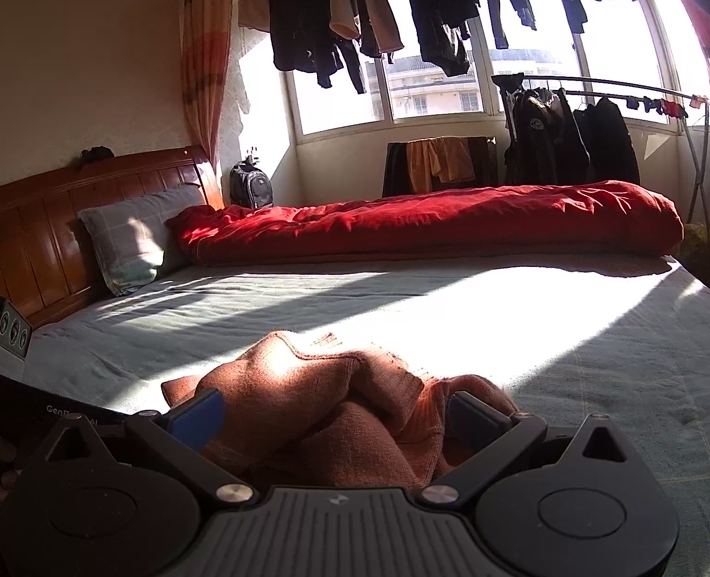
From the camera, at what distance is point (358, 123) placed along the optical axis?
251.2 cm

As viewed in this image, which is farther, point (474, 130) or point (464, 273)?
point (474, 130)

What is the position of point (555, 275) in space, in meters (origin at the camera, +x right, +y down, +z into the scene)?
(0.425, -0.034, 0.653)

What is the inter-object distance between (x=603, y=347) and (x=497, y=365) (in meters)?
0.167

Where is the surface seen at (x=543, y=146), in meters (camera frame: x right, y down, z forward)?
(0.860, -0.657, 1.336)

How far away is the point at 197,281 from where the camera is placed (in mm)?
1047

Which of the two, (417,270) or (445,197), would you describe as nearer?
(417,270)

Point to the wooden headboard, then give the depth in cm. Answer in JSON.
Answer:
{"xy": [46, 224], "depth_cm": 87.7}

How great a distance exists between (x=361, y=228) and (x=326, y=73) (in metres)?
1.518

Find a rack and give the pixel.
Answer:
[617,95]

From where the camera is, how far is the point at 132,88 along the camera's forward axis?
49.20 inches

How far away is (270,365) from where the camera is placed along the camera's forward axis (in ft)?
0.756

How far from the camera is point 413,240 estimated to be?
90.2 cm

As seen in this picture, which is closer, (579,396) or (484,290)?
(579,396)

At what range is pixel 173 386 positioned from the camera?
0.274m

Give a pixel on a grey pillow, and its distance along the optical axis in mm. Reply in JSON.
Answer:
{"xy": [130, 238], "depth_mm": 1117}

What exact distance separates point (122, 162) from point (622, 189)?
6.152 feet

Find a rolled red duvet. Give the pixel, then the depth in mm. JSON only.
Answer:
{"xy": [420, 224], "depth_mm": 900}

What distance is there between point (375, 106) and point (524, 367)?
2550 mm

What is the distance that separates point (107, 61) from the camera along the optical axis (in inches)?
42.34

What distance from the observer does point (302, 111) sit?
2.651m
